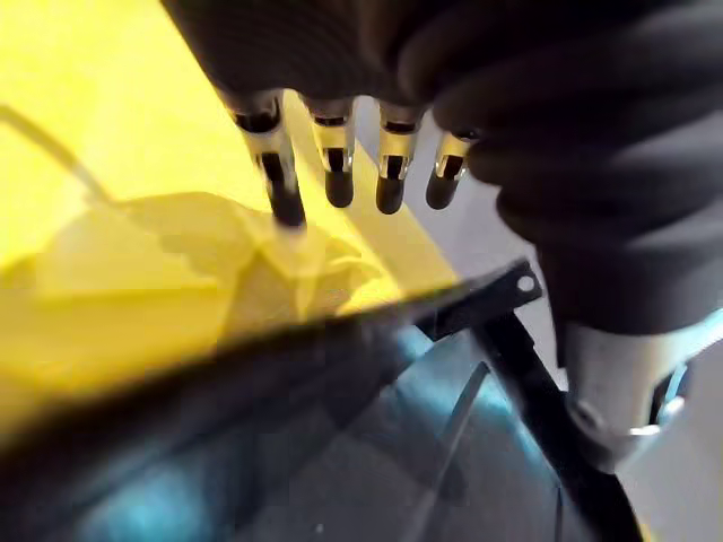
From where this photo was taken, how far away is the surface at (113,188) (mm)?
It's 121 mm away.
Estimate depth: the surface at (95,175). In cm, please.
Somewhere near 11.8 cm.
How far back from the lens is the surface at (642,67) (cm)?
About 4.2 cm.
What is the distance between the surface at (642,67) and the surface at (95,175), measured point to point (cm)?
About 14.6 cm.
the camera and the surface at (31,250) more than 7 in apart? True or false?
False
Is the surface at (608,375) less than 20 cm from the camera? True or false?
True
